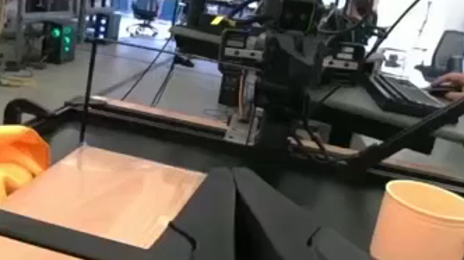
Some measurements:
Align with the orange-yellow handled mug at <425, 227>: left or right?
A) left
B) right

B

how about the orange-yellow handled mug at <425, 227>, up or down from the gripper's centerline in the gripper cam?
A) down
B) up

A

